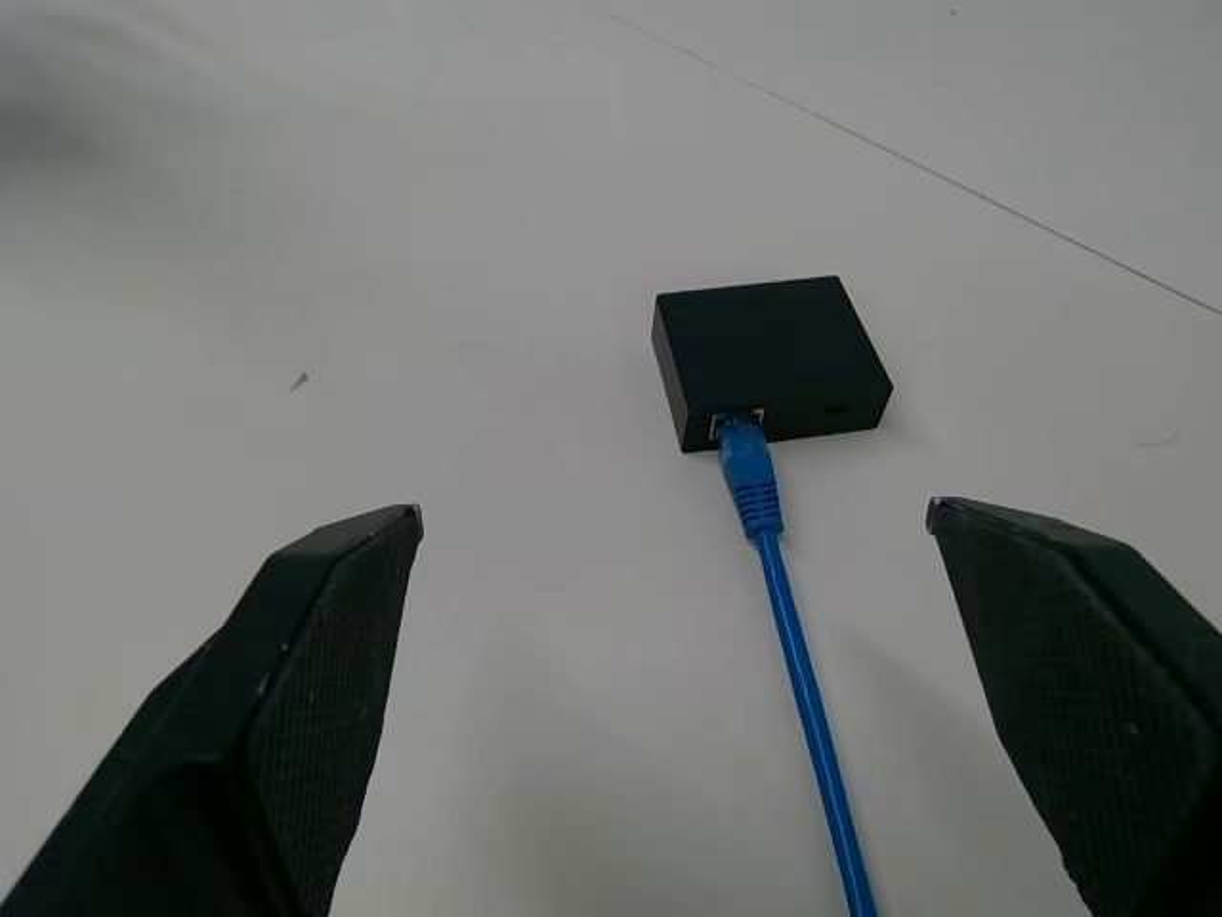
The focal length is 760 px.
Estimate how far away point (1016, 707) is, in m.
0.081
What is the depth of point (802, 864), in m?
0.134
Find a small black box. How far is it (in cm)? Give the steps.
Location: (783, 352)
Endpoints: (663, 375), (873, 347)
Span in the image = sqrt((873 - 663)^2 + (375 - 347)^2) = 212 px
Real span: about 5.7 cm
Depth = focal length * real span / span in the image = 760 * 5.7 / 212 = 20.4 cm
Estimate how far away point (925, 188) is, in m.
0.275
